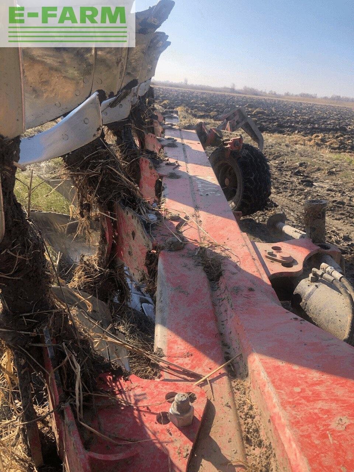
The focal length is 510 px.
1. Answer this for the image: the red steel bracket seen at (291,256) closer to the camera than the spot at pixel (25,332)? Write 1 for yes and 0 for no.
0
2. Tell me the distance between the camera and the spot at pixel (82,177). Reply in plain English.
The distance between the camera and the spot at pixel (82,177) comes out to 175.2 centimeters.
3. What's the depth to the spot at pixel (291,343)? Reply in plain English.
Seen from the camera, the spot at pixel (291,343) lies at a depth of 112.6 centimeters.
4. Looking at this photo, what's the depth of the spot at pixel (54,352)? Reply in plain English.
The distance from the camera to the spot at pixel (54,352) is 114.2 centimeters.
